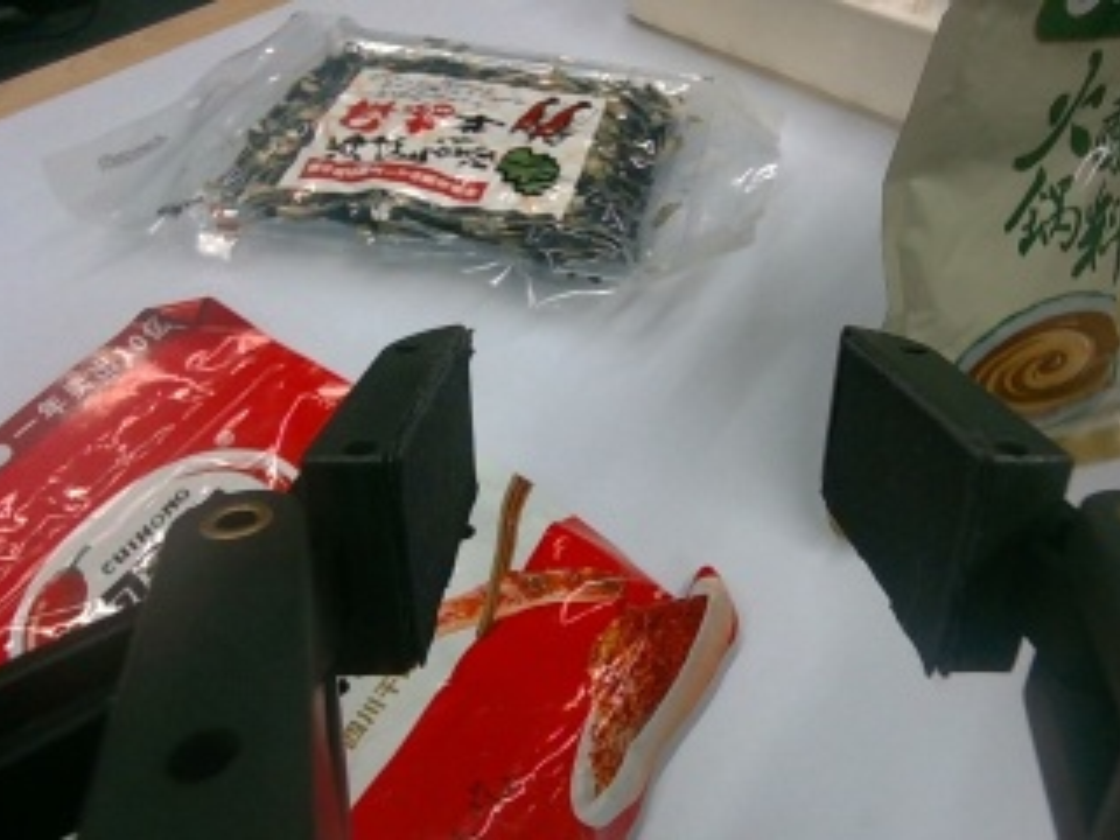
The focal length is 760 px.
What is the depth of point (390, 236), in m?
0.288
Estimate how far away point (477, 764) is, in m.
0.169
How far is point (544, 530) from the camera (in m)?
0.216
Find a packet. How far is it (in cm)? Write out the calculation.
Location: (565, 173)
Endpoints: (148, 118), (762, 203)
Apparent size = √((762 - 148)² + (203 - 118)²) = 620 px
Real size ≈ 26.8 cm
Depth = focal length × real size / apparent size = 760 × 26.8 / 620 = 32.9 cm
